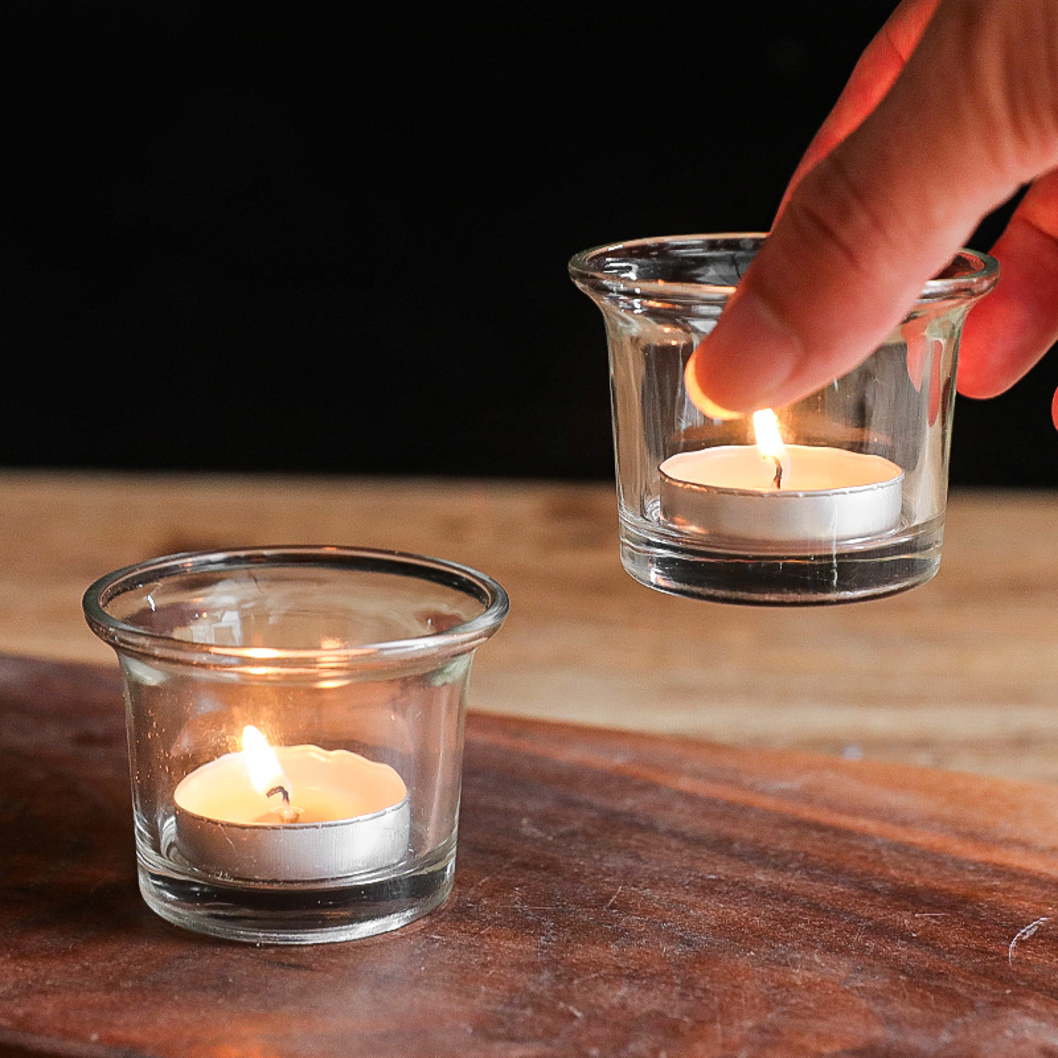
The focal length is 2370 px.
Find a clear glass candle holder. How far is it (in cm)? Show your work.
Location: (294, 733)
Endpoints: (294, 943), (298, 550)
Apparent span = √((298 - 294)² + (943 - 550)²) = 393 px
Physical span ≈ 6.3 cm
Distance = focal length · physical span / apparent span = 2370 · 6.3 / 393 = 38.0 cm
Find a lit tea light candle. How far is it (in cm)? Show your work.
Location: (782, 493)
Endpoints: (663, 488), (901, 496)
Apparent span = √((901 - 663)² + (496 - 488)²) = 238 px
Physical span ≈ 3.7 cm
Distance = focal length · physical span / apparent span = 2370 · 3.7 / 238 = 36.8 cm
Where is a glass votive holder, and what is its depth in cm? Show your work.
Location: (780, 460)
Endpoints: (570, 270), (939, 532)
Apparent span = √((939 - 570)² + (532 - 270)²) = 453 px
Physical span ≈ 7.2 cm
Distance = focal length · physical span / apparent span = 2370 · 7.2 / 453 = 37.7 cm
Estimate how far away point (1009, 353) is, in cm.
43.0
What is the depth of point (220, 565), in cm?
41.0
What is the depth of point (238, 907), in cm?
37.1
